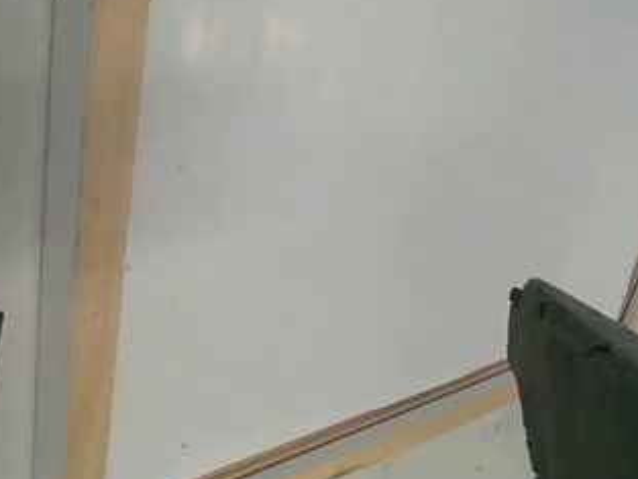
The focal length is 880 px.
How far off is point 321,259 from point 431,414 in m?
0.126

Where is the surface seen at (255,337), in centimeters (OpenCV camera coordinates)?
(-2.3, 3.5, 31.9)

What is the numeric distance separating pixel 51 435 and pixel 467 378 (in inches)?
8.66

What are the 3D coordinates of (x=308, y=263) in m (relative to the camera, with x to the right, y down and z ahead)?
(-0.004, 0.008, 0.315)

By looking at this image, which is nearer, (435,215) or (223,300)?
(223,300)

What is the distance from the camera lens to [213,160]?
0.264m

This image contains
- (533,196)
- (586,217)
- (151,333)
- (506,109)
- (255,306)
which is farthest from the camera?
(586,217)

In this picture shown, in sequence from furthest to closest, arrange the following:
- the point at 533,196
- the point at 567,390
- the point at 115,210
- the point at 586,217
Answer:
1. the point at 586,217
2. the point at 533,196
3. the point at 115,210
4. the point at 567,390

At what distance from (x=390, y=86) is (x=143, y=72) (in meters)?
0.094

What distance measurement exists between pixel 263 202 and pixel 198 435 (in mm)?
97

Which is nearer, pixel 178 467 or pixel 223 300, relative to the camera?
pixel 223 300

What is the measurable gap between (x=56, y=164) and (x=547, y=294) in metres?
0.139

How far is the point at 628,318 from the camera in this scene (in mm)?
508

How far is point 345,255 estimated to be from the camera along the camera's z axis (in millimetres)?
326

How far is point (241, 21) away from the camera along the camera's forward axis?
24.3cm

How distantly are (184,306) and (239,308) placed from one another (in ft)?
0.076

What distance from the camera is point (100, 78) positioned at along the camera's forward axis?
20.7cm

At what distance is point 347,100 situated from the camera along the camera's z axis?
0.936 ft

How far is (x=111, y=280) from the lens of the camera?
24.1 cm

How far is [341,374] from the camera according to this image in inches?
14.33

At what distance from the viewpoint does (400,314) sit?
369 millimetres

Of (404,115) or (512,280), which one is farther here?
(512,280)

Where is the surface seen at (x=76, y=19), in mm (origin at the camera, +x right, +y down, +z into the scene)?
(-57, -52, 203)
